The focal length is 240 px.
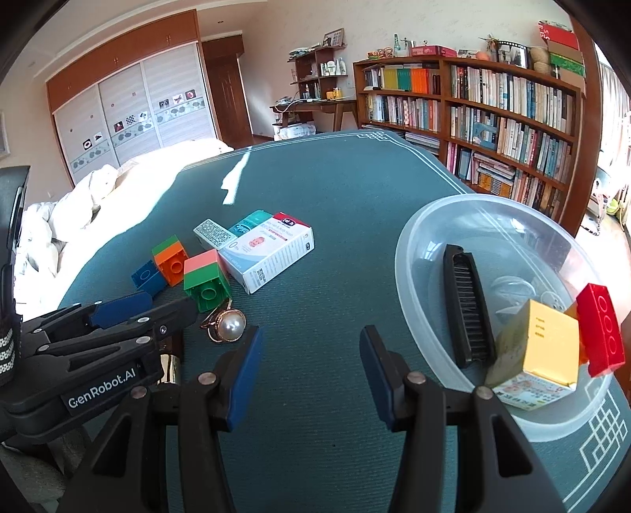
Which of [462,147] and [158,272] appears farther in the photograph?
[462,147]

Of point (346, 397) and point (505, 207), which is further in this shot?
point (505, 207)

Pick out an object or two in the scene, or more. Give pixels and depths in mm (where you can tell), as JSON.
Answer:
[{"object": "clear bowl", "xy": [426, 237]}, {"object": "yellow box", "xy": [546, 341]}, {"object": "red brick", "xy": [602, 328]}, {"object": "black comb", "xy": [467, 304], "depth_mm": 139}]

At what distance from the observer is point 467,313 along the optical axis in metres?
0.134

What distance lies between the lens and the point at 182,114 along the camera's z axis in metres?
2.417

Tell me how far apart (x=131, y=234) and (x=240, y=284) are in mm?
263

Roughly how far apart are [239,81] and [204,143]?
14.134ft

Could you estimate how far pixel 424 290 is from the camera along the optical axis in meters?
0.169

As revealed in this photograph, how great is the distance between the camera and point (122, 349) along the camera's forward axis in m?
0.071

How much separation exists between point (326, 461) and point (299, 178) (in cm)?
33.9

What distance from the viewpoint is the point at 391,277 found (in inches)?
7.32

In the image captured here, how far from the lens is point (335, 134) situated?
1.735 ft

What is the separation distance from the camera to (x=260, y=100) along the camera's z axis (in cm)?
350.8

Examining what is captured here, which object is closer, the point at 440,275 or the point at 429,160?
the point at 440,275

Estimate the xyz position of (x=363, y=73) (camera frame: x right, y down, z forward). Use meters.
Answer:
(0.408, -1.517, 1.384)

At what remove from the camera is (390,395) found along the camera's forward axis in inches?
2.83

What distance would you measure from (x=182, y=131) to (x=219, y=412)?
3.581 m

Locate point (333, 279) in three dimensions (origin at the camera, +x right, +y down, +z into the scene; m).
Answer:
(0.018, 0.007, 0.194)
